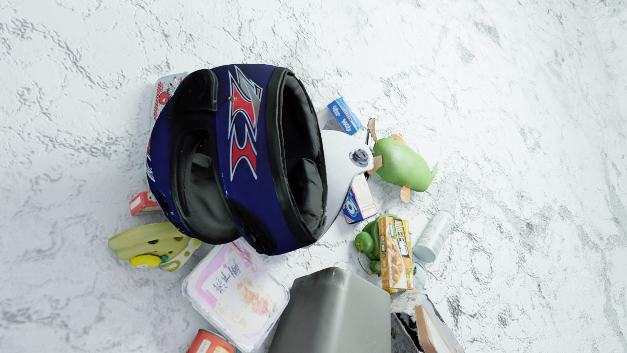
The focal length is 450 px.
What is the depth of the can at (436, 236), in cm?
113.5
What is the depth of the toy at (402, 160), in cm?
111.1
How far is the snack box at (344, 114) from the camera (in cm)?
103.3
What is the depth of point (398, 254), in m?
0.968
